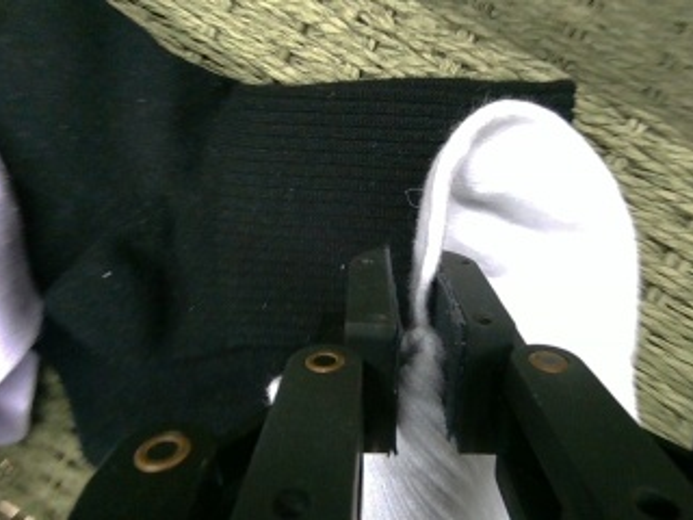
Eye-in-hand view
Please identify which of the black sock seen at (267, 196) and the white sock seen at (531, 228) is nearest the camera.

For the black sock seen at (267, 196) versus the white sock seen at (531, 228), closer to the camera is the white sock.

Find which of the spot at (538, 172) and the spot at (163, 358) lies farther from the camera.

In this photo, of the spot at (538, 172) and the spot at (163, 358), the more distant one is the spot at (163, 358).

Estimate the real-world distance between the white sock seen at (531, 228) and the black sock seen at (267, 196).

Going straight from the white sock seen at (531, 228) to the black sock seen at (267, 196) covers 7.7 cm.

